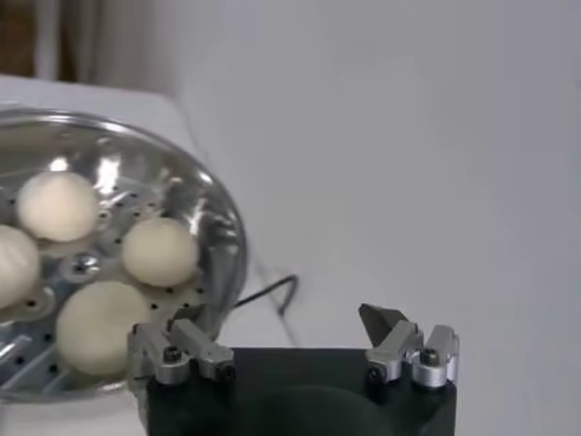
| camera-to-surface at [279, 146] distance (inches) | 25.5 |
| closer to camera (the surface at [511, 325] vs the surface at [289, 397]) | surface at [289, 397] |
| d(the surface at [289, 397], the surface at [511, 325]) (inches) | 11.2 |
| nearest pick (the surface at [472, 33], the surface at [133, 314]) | surface at [133, 314] |
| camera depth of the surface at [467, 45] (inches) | 14.5 |
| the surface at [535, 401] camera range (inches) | 13.0 |
